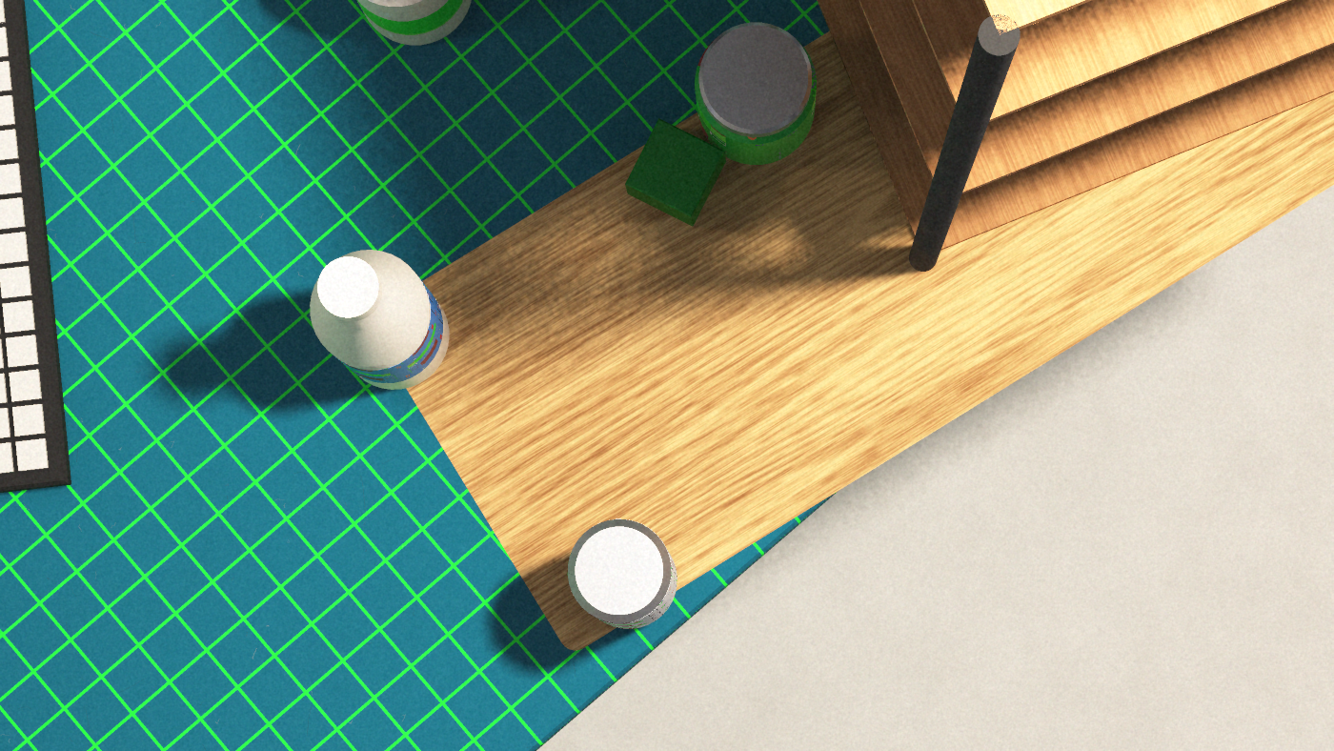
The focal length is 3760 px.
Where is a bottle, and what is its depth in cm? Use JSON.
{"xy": [379, 319], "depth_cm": 187.3}
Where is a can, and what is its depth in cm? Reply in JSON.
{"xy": [622, 574], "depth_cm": 191.0}
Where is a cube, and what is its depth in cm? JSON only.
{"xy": [676, 172], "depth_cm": 202.2}
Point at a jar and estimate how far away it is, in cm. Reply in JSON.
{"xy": [756, 93], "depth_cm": 196.4}
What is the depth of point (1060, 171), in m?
2.051
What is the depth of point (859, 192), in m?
2.059
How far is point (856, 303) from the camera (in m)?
2.054
